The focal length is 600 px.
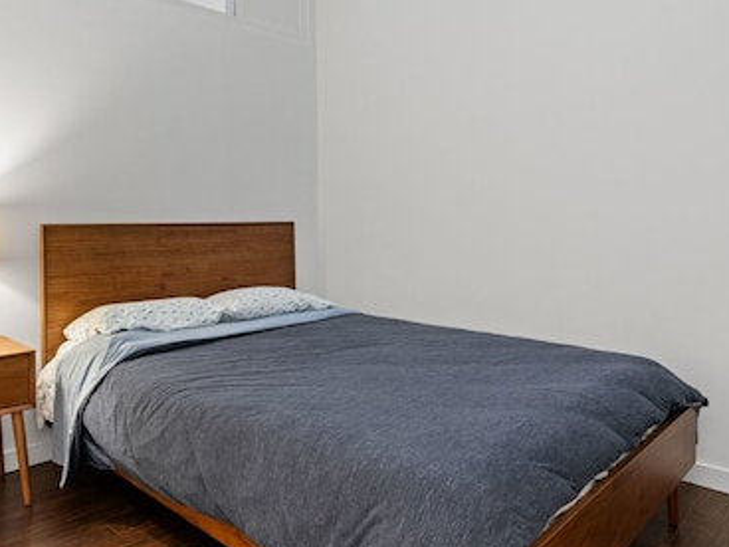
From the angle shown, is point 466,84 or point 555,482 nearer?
point 555,482

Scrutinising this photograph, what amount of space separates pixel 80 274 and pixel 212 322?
0.69m

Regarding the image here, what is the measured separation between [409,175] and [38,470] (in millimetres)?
2562

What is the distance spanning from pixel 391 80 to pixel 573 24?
110 cm

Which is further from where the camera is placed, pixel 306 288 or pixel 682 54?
pixel 306 288

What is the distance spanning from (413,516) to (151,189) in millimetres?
2373

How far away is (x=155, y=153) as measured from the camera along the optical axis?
3.12m

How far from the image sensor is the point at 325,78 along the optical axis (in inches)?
162

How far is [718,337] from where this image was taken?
284 cm

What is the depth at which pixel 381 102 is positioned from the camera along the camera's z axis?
12.6 feet

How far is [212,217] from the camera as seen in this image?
3.48m

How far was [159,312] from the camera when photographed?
2674mm

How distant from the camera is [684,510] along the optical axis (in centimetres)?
268

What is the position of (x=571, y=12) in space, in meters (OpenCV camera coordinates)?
(1.00, -1.29, 3.07)

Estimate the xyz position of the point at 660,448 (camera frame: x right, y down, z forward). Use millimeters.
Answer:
(893, 530, 2109)

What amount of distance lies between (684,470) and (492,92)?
1.97m

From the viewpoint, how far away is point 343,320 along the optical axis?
3.19 meters

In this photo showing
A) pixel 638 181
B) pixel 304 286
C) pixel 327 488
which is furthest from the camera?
pixel 304 286

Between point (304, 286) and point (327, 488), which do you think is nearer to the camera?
point (327, 488)

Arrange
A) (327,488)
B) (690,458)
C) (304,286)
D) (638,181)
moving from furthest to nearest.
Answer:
1. (304,286)
2. (638,181)
3. (690,458)
4. (327,488)

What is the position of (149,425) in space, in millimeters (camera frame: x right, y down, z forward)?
(-718, 502, 1970)

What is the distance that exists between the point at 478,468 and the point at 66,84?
2.48m

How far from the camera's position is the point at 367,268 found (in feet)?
13.2
